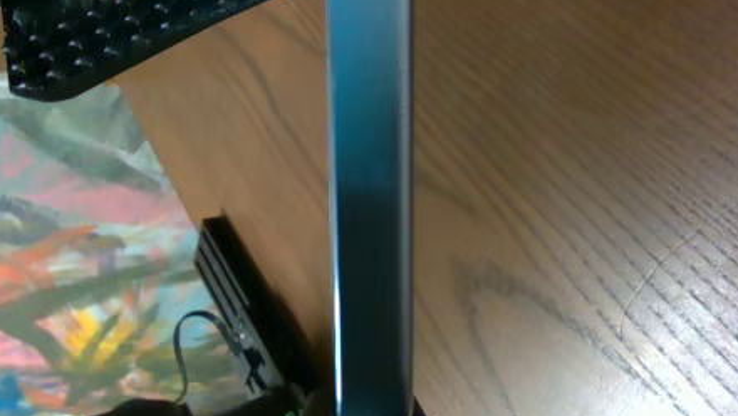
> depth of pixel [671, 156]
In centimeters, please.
19.5
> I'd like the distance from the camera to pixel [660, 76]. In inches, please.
7.7
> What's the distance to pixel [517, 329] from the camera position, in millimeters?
257
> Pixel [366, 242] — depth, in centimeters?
7.2
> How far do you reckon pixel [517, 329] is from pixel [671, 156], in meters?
0.104
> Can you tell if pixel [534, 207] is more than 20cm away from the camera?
Yes
